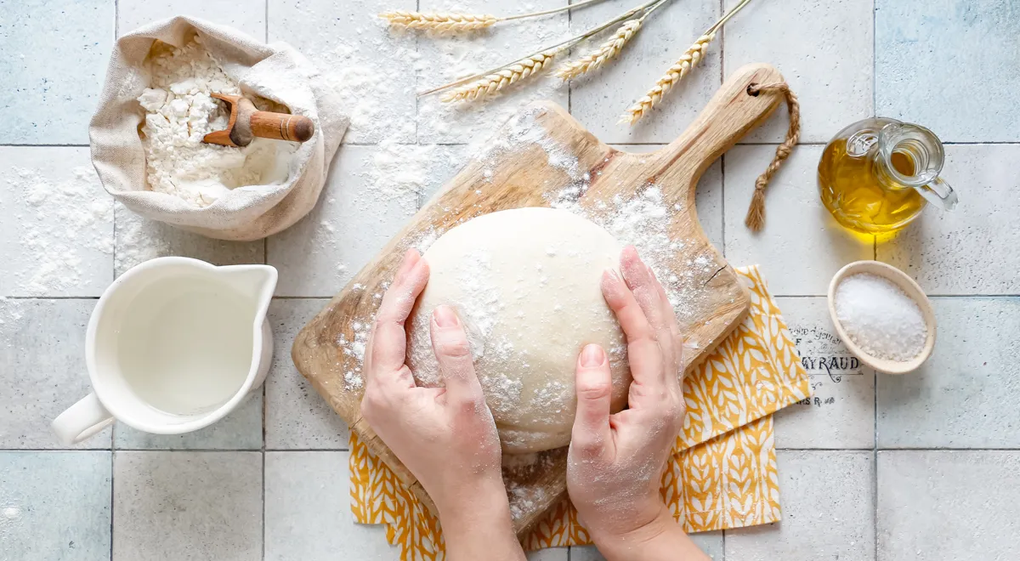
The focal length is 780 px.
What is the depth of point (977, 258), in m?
0.552
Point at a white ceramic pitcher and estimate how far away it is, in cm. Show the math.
Position in the image: (173, 347)
Endpoints: (55, 430), (275, 274)
Apparent size = √((275 - 55)² + (430 - 274)²) = 270 px
True size ≈ 17.4 cm
Distance from the camera = focal length · true size / apparent size = 780 · 17.4 / 270 = 50.3 cm
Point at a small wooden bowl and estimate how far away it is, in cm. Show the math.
Position in the image: (909, 291)
Endpoints: (856, 261), (915, 369)
Apparent size = √((915 - 856)² + (369 - 261)²) = 123 px
True size ≈ 8.3 cm
Distance from the camera = focal length · true size / apparent size = 780 · 8.3 / 123 = 52.6 cm
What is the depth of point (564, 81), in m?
0.548
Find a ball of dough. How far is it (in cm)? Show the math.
Position in the image: (524, 316)
Endpoints: (508, 210), (542, 449)
Apparent size = √((542 - 508)² + (449 - 210)²) = 241 px
True size ≈ 14.0 cm
Distance from the camera = focal length · true size / apparent size = 780 · 14.0 / 241 = 45.3 cm
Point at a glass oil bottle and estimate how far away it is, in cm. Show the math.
Position in the image: (882, 174)
Endpoints: (818, 183), (942, 168)
Apparent size = √((942 - 818)² + (183 - 168)²) = 125 px
True size ≈ 8.1 cm
Distance from the camera = focal length · true size / apparent size = 780 · 8.1 / 125 = 50.5 cm
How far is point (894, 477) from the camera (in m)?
0.549
